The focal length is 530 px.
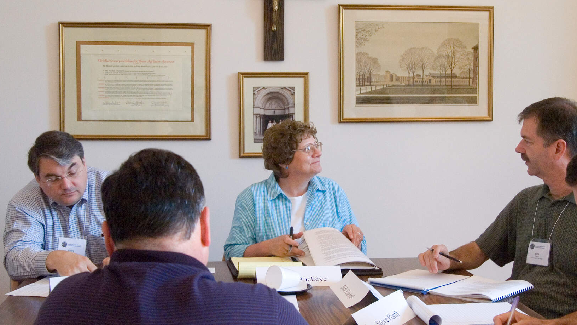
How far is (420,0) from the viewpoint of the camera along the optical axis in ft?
11.7

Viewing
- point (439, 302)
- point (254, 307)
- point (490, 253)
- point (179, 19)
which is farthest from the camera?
point (179, 19)

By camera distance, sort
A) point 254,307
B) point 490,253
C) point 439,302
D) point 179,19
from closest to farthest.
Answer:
point 254,307
point 439,302
point 490,253
point 179,19

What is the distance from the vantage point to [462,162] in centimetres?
365

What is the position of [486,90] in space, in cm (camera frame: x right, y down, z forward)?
(135, -49, 360)

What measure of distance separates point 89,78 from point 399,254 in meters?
2.35

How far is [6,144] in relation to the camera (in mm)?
3416

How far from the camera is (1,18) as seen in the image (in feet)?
11.0

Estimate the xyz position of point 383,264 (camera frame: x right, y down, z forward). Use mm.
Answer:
(415, 445, 2315)

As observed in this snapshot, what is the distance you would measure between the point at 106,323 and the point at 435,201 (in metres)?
3.02

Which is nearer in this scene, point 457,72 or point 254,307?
point 254,307

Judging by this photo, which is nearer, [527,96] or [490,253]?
[490,253]

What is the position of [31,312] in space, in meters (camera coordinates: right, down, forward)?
(-0.81, 0.47, 1.71)

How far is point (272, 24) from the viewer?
343 cm

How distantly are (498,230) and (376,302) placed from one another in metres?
1.06

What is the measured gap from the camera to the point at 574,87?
366 centimetres

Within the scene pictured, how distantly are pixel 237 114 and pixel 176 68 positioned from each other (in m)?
0.48

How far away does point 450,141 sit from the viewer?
143 inches

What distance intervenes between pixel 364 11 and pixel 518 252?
192 cm

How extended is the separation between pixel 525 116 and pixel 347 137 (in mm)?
1446

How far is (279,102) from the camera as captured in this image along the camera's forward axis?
3495mm

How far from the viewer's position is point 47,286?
1.97 meters

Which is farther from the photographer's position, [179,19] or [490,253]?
[179,19]
